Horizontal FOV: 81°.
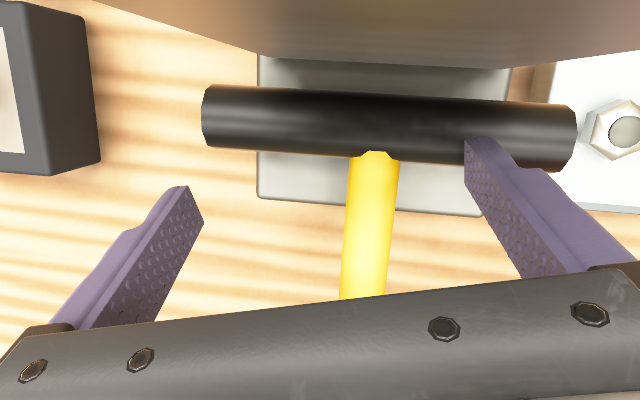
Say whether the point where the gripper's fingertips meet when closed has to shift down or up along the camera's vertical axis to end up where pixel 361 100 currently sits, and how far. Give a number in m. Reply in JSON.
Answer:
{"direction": "up", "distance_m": 0.033}

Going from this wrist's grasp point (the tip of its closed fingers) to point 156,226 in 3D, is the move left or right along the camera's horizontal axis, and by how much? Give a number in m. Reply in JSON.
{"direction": "left", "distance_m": 0.058}

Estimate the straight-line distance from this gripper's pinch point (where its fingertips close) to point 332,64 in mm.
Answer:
73

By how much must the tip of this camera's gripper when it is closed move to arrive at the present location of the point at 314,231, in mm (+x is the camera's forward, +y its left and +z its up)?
(152, 6, -32)

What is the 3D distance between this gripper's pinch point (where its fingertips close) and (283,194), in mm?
65

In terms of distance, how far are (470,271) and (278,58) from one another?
220 millimetres

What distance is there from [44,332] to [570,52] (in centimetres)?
15.1

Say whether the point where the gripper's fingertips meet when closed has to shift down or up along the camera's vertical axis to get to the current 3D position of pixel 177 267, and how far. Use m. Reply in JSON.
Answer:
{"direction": "down", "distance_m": 0.031}

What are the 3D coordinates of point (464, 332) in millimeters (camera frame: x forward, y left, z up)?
(56, -22, -20)

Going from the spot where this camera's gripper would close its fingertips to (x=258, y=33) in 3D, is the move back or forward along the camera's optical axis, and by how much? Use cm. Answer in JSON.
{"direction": "back", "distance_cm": 5.4}

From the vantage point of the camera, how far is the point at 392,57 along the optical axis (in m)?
0.148

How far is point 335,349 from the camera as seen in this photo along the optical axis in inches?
2.28

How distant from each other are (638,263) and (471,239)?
0.737ft

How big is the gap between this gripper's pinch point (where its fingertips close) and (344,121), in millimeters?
26

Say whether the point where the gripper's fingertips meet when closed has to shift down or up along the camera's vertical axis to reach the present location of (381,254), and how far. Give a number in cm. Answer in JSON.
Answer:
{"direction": "down", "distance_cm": 3.1}

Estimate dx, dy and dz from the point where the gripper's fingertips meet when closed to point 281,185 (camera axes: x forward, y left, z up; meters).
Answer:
(0.059, 0.024, 0.002)

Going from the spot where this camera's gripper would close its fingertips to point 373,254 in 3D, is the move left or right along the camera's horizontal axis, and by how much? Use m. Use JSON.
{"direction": "right", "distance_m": 0.022}

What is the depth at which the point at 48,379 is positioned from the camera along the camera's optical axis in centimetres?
6.4

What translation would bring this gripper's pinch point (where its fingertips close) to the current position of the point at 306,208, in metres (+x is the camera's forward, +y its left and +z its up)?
(0.147, 0.013, -0.013)

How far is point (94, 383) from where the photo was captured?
0.201 ft
